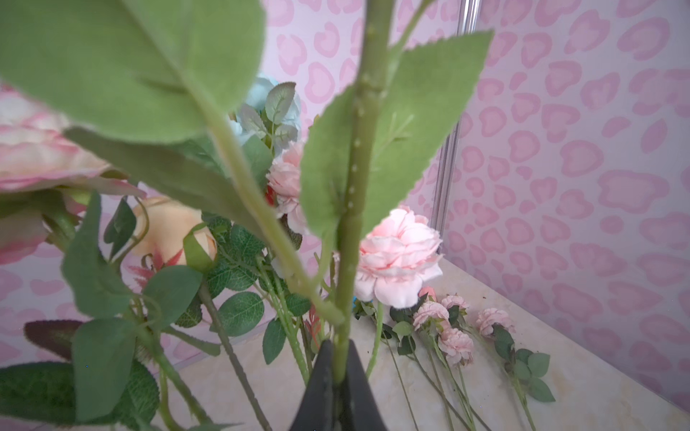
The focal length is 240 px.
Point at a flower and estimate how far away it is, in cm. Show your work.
Pixel: (399, 258)
Edge pixels: (362, 300), (428, 227)
Span in pixels = sqrt((428 - 362)^2 + (300 - 227)^2) = 98 px
True span: about 6.0 cm
Depth = focal length * true span / span in pixels = 240 * 6.0 / 98 = 14.7 cm
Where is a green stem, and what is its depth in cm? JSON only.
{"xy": [375, 33], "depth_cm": 4.5}
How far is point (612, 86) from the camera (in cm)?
44.2
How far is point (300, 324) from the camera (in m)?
0.208
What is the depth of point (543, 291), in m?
0.625
